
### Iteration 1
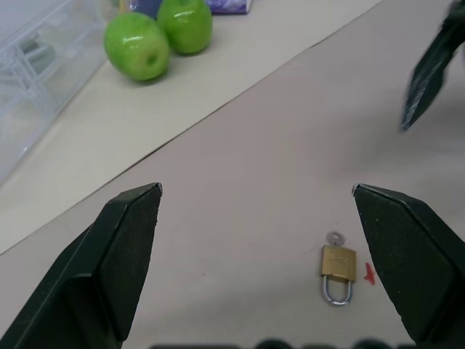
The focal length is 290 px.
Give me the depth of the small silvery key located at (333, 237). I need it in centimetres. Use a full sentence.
The distance from the camera to the small silvery key located at (333, 237) is 20.2 centimeters.


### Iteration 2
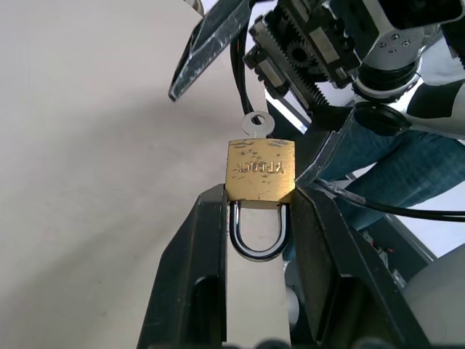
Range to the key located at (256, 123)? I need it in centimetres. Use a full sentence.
Measured from the camera, the key located at (256, 123) is 11.5 centimeters away.

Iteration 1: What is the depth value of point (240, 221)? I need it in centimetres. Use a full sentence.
From the lens, point (240, 221) is about 21.7 centimeters away.

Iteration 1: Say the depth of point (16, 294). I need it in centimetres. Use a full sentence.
The range from the camera to point (16, 294) is 19.8 centimeters.

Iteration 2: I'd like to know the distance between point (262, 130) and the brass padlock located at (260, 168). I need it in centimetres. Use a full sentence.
Between point (262, 130) and the brass padlock located at (260, 168), the distance is 2.1 centimeters.

